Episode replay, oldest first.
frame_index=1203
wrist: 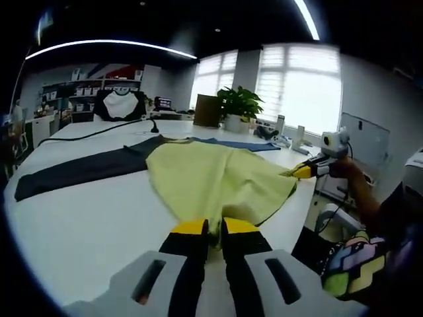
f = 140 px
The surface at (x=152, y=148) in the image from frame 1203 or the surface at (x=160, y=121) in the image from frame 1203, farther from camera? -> I'd go with the surface at (x=160, y=121) in the image from frame 1203.
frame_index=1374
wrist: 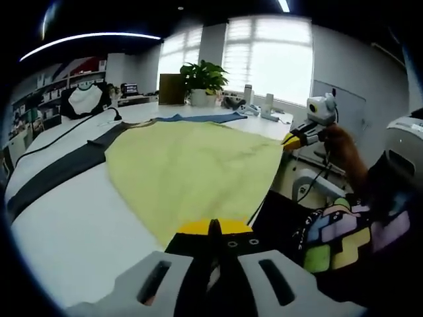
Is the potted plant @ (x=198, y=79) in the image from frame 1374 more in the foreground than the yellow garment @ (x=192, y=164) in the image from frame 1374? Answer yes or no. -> No.
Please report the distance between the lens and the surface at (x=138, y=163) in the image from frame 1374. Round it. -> Around 20 cm.
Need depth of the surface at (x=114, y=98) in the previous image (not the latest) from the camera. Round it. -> That's 83 cm.
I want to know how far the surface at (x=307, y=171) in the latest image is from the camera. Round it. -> Depth: 37 cm.
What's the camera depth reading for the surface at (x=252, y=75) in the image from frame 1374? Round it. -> Looks like 215 cm.
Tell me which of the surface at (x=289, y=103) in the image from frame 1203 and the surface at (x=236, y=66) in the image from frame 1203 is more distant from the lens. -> It's the surface at (x=236, y=66) in the image from frame 1203.
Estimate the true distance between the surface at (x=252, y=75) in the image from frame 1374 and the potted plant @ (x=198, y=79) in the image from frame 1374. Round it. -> roughly 175 cm
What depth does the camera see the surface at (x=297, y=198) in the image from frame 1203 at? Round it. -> Around 22 cm.
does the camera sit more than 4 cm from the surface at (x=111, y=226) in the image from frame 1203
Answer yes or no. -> Yes.
